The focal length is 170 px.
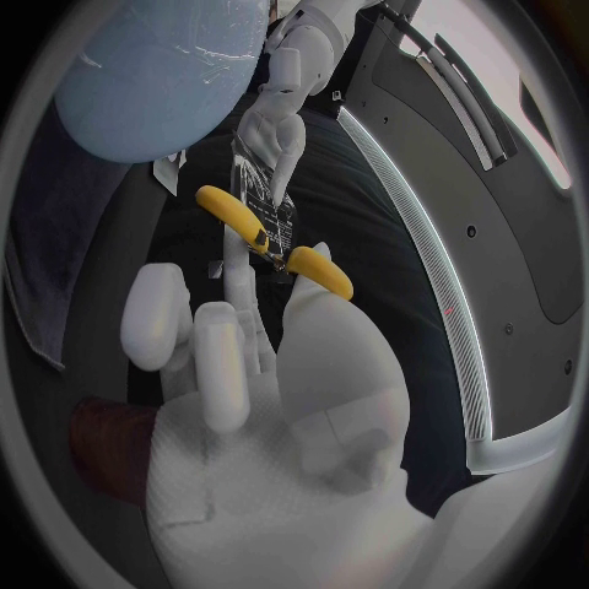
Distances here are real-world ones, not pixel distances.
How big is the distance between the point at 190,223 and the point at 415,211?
66.56 inches

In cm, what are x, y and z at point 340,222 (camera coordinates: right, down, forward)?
(31.1, -35.3, 95.8)

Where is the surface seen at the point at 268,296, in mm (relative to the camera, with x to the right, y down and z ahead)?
(-84, 7, 636)

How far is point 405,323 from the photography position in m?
0.856

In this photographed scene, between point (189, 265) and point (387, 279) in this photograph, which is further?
point (387, 279)

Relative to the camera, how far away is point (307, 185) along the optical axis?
0.980m

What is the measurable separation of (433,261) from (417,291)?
322mm

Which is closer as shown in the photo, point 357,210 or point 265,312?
point 265,312

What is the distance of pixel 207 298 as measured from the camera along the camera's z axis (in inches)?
21.97

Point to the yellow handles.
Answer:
(264,241)

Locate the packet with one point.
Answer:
[264,198]

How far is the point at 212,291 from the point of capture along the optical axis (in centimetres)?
57.7

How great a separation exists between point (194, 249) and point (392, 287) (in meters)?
1.085

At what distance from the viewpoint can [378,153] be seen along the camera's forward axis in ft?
4.619

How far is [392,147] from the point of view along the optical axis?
127.2 centimetres

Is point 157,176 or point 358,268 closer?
point 157,176

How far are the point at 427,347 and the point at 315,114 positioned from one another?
241.5 centimetres

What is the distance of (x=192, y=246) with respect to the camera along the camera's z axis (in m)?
0.606

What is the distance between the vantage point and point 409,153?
1.117 metres
